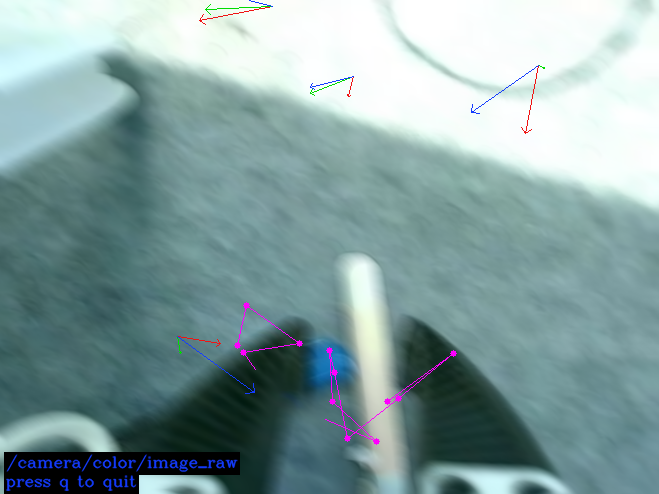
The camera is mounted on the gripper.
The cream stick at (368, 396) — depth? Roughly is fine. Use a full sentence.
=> In this image, the depth of the cream stick at (368, 396) is roughly 15 centimetres.
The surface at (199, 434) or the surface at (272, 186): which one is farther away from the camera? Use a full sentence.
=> Comparing the surface at (272, 186) and the surface at (199, 434), the more distant object is the surface at (272, 186).
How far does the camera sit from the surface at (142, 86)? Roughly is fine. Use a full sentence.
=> Looking through the camera, the surface at (142, 86) is about 16 centimetres away.
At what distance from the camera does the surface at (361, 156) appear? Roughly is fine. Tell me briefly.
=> The depth at the surface at (361, 156) is 16 centimetres.
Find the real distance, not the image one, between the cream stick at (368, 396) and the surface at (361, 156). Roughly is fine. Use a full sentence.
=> Between the cream stick at (368, 396) and the surface at (361, 156), the distance is 8 centimetres.
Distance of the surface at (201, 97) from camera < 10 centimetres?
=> no
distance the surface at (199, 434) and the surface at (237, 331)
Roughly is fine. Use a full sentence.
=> The direct distance between the surface at (199, 434) and the surface at (237, 331) works out to 8 centimetres.
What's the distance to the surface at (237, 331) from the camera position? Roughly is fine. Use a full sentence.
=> The image puts the surface at (237, 331) at a depth of 16 centimetres.
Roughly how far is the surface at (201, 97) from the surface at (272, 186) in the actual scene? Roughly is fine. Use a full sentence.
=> Between the surface at (201, 97) and the surface at (272, 186), the distance is 4 centimetres.
